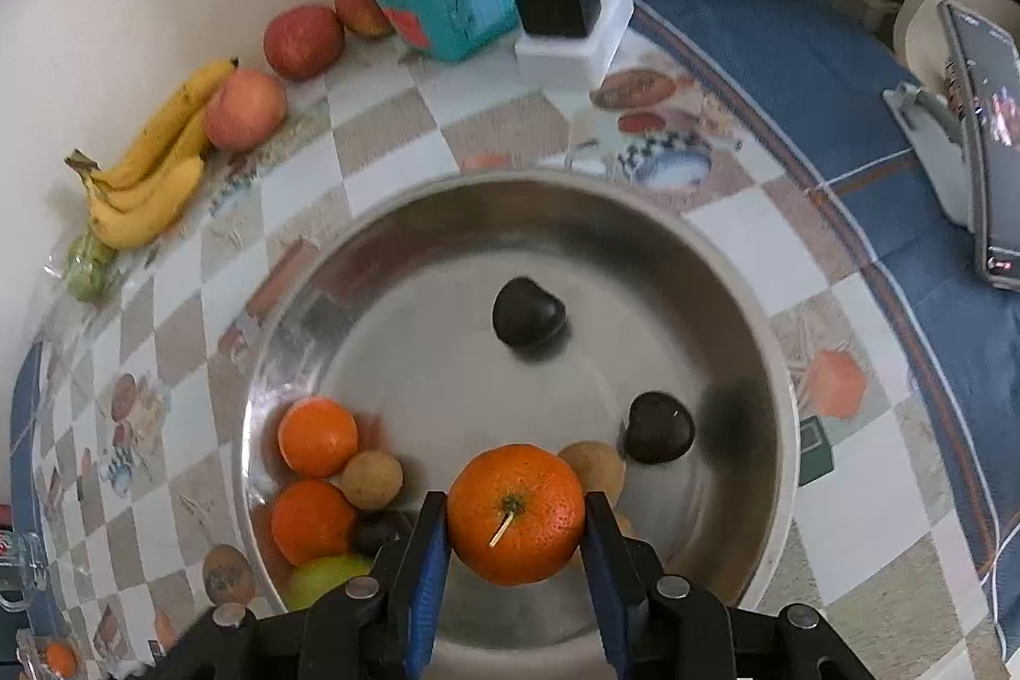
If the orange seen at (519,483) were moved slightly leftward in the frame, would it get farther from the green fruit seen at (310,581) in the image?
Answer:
no
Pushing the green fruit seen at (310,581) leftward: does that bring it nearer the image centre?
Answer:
no
